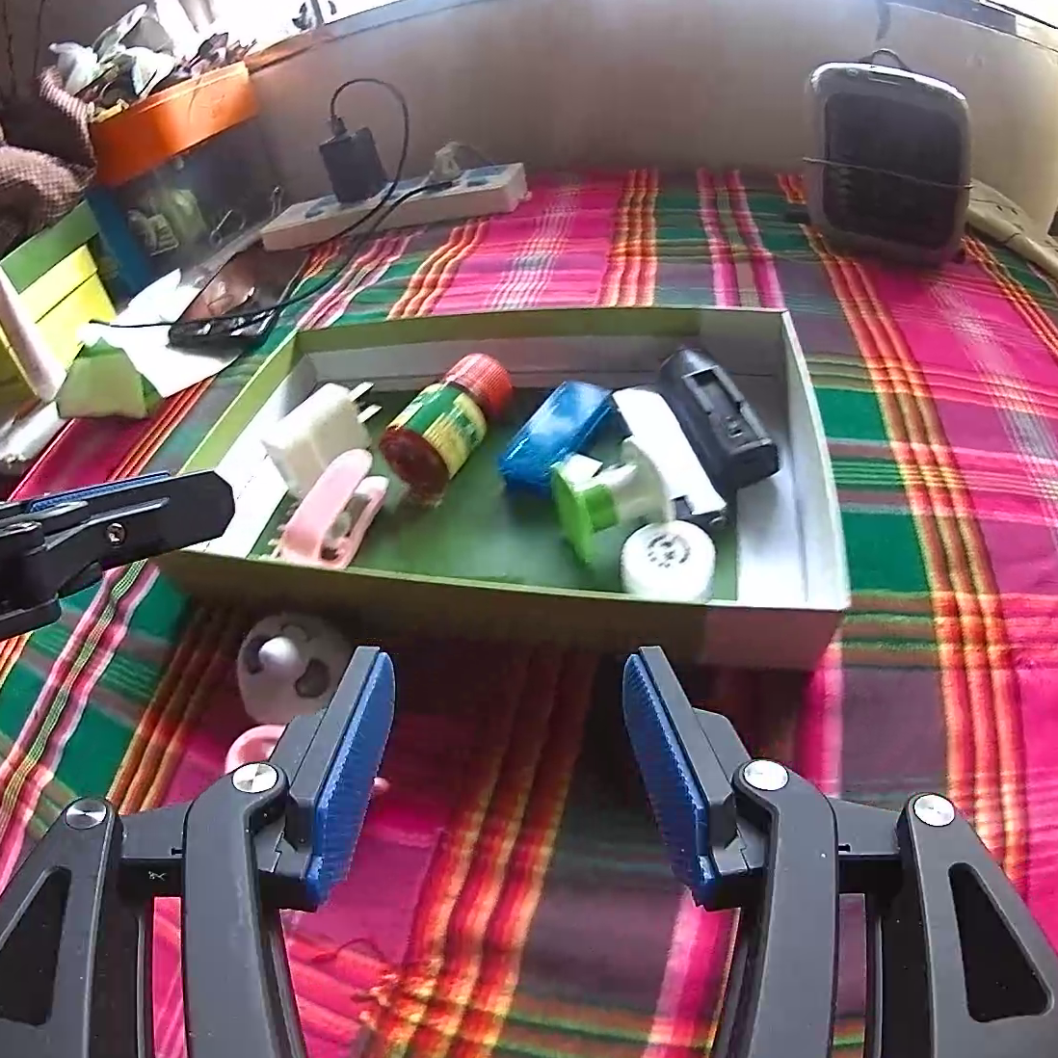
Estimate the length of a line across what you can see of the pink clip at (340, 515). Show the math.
Actual size ≈ 2.6 cm
Edge pixels: (307, 494), (365, 531)
Size in pixels = √((365 − 307)² + (531 − 494)²) = 69 px
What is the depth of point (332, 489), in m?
0.21
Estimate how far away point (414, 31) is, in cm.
46.2
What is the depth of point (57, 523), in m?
0.11
